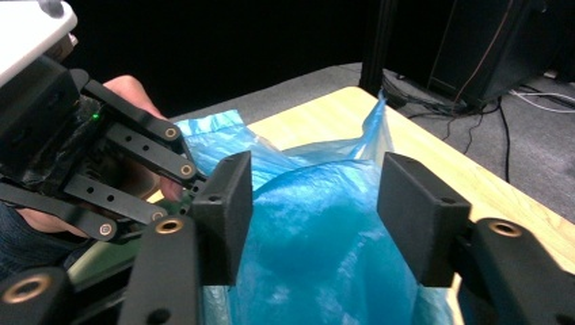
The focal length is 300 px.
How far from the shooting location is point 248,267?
0.142 m

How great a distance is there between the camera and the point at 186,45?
1.249 meters

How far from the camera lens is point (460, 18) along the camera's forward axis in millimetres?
1314

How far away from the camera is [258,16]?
1319 mm

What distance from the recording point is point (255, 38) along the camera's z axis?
138.0 centimetres

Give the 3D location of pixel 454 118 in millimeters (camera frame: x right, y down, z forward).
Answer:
(885, -230, 1545)

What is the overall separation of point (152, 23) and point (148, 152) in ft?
3.959

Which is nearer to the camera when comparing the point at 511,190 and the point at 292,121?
the point at 511,190

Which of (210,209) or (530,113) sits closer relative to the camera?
(210,209)

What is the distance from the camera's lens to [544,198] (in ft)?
3.795

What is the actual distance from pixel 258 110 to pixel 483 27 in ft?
3.523

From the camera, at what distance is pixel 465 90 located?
147.7 cm

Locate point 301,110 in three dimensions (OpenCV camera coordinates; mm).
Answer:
(31, -110, 625)

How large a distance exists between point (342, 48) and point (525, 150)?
1.036 m

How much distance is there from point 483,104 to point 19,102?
179.9 centimetres

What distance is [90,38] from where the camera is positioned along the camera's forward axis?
3.493 feet

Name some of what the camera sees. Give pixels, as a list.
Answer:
- blue plastic bag [326, 251]

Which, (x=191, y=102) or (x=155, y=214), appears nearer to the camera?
(x=155, y=214)
